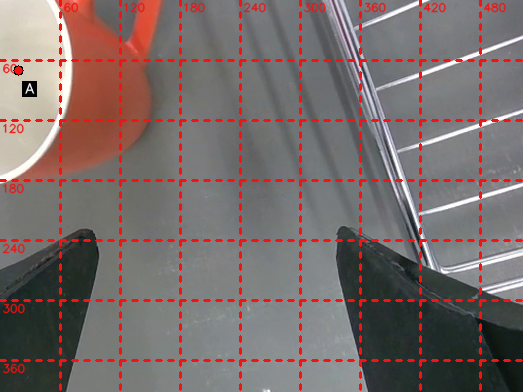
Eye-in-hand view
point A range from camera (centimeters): 21.2
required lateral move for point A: left
